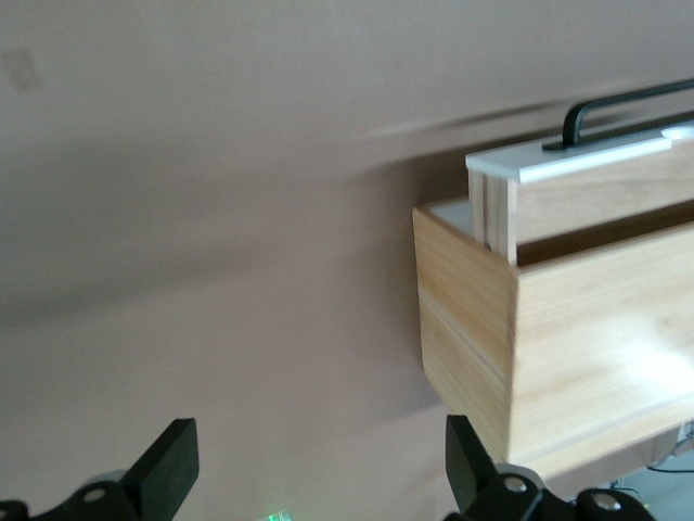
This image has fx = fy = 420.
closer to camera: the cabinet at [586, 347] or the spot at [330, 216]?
cabinet at [586, 347]
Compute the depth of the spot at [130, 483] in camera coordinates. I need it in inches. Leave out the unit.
4.5
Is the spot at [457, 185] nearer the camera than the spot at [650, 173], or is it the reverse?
spot at [650, 173]
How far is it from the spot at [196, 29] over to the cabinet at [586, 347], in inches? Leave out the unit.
17.8
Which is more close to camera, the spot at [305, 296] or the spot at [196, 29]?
spot at [196, 29]
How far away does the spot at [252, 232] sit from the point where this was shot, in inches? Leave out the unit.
18.1
